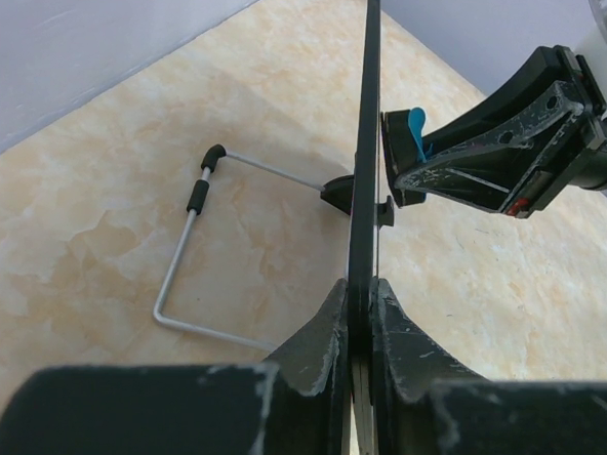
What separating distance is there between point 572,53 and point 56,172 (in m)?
0.331

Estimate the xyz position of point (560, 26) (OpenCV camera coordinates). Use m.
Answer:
(0.445, -0.351, 0.714)

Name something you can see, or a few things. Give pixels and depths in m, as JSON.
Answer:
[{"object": "board", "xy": [367, 140], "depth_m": 0.135}]

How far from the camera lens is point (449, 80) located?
0.709m

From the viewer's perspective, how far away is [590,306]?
52.7 centimetres

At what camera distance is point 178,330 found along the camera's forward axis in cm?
27.5

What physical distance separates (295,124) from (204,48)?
113mm

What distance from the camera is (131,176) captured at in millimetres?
322

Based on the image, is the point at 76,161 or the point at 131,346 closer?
the point at 131,346

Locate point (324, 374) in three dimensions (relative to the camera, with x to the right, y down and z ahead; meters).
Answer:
(0.004, 0.024, 0.073)

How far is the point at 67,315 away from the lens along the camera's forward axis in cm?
25.3

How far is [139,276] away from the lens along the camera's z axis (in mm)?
284

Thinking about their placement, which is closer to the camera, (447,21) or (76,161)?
(76,161)

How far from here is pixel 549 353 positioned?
43.3 centimetres

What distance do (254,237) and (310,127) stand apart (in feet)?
0.532

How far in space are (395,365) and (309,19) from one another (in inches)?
23.25

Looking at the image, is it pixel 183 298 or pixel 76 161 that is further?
pixel 76 161

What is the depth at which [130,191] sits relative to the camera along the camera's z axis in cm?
31.5
